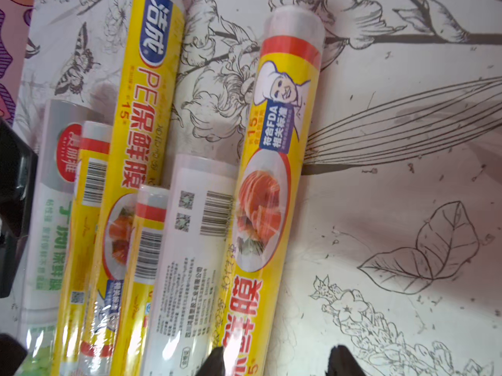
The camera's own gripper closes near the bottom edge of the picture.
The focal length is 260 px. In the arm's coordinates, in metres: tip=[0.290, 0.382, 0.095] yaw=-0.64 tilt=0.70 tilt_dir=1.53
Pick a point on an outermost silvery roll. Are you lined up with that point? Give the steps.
Outermost silvery roll: at (201, 189)
Spot straight below the gripper: (334, 310)
Error right in the image ≈ -0.072 m
Error up in the image ≈ 0.072 m
Image right, in the arm's axes = (cos(yaw), sin(yaw)) = (cos(-0.64), sin(-0.64)) = (0.802, -0.597)
Image up, in the arm's axes = (-sin(yaw), cos(yaw)) = (0.597, 0.802)
Move = error right × image right + error up × image up = -0.072 × (0.802, -0.597) + 0.072 × (0.597, 0.802) = (-0.015, 0.101) m
New position = tip + move = (0.290, 0.382) + (-0.015, 0.101) = (0.275, 0.483) m
Length of the move = √((-0.015)² + 0.101²) = 0.102 m
Lined up (within 0.02 m)? 0.102 ≥ 0.02, so no
